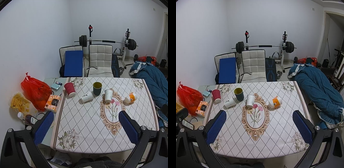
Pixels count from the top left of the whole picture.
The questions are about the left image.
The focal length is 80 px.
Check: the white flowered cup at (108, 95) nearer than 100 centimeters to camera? Yes.
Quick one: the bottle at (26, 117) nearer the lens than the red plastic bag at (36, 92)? Yes.
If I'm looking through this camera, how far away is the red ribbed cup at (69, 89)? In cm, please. 64.4
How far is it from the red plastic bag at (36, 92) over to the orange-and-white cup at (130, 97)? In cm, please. 74.7
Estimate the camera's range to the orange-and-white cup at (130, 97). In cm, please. 54.1
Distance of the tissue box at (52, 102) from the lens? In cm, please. 58.9
